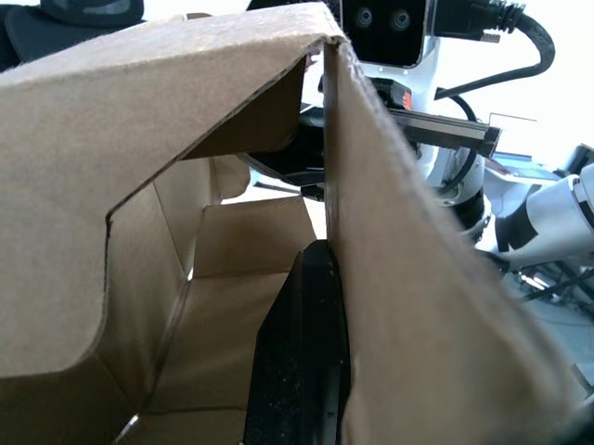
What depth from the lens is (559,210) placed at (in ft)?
0.989

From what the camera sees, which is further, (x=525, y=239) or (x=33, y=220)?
(x=525, y=239)

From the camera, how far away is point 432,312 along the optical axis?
1.49 inches

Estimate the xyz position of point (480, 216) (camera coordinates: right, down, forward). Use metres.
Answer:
(0.175, -0.004, 0.349)

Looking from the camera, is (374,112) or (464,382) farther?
(374,112)

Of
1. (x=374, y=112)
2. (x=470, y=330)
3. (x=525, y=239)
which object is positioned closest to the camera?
(x=470, y=330)

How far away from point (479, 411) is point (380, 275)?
2.2 centimetres

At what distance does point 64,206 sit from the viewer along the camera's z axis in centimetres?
6.4

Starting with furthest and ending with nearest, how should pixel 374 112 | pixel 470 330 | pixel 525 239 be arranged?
1. pixel 525 239
2. pixel 374 112
3. pixel 470 330

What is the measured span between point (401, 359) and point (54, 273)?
62 millimetres

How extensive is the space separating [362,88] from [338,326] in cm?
4.1

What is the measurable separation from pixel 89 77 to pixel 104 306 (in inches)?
1.62

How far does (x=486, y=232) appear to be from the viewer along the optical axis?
34.9 centimetres

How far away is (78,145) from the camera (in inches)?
2.46

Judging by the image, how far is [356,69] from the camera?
6.4 centimetres

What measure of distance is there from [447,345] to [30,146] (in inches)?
2.80

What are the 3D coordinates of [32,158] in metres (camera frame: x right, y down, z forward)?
(-0.046, -0.011, 0.063)

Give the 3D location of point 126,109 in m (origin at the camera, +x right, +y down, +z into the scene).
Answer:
(-0.029, -0.019, 0.062)

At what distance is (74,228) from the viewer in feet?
0.213

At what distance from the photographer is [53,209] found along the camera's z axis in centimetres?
6.4

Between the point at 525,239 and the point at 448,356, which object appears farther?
the point at 525,239

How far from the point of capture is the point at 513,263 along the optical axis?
0.333 meters
